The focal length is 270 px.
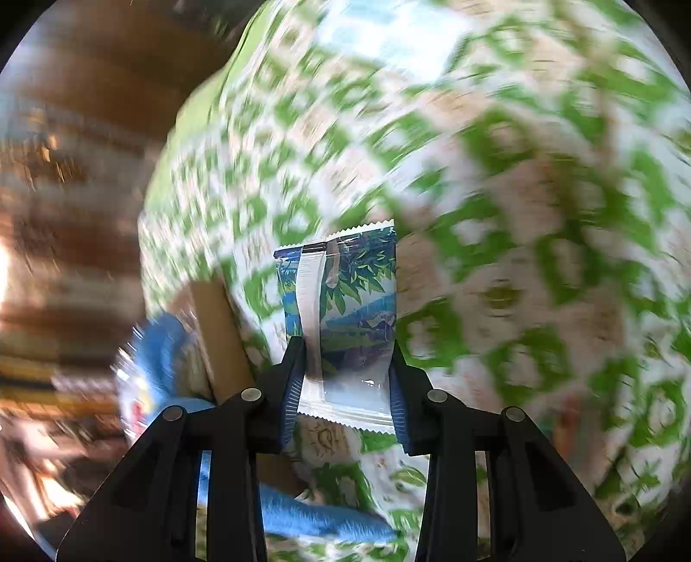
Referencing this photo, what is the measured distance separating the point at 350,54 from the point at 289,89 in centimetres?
7.2

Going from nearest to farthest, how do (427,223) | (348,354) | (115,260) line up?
(348,354) → (427,223) → (115,260)

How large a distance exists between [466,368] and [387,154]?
132 mm

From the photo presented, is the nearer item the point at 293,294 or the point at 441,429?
the point at 441,429

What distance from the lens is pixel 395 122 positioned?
0.147 meters

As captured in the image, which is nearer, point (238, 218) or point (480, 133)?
point (480, 133)

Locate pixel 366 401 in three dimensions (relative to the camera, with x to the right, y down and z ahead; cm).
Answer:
(1.0, 5.2, 10.8)

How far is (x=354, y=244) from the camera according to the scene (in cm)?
10.6

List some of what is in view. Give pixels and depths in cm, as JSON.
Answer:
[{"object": "packet", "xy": [350, 320], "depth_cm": 10.7}]

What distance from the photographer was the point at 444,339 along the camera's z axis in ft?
0.425

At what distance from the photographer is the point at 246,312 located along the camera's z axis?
20.5cm

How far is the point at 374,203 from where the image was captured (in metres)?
0.155

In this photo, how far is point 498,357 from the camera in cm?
11.3

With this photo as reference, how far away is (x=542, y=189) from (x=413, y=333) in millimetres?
106

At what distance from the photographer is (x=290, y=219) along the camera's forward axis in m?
0.188

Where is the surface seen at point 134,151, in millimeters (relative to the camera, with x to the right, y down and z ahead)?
(-724, -456, 627)

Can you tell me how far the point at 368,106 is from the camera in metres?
0.156

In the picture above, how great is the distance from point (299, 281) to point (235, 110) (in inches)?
9.57
